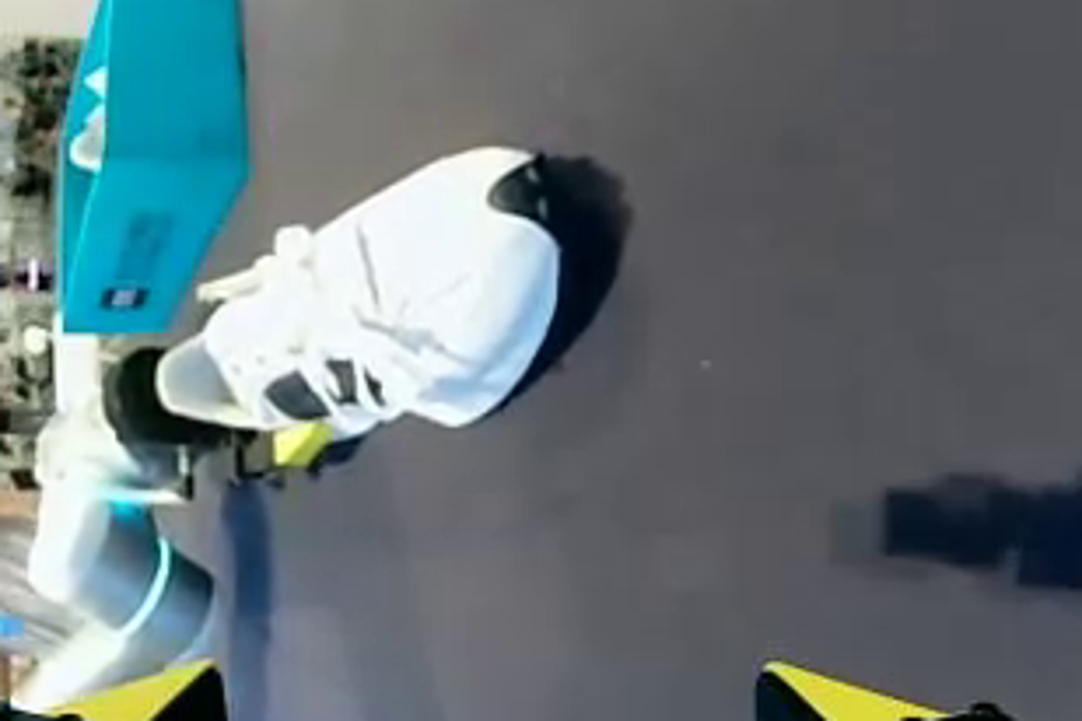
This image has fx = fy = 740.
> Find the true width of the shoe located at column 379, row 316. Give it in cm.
About 9.8 cm
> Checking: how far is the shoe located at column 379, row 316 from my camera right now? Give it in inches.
About 12.3 in
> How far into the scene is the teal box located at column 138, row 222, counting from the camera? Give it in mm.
About 630 mm
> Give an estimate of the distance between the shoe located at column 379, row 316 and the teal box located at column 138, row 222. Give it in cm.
About 45.3 cm
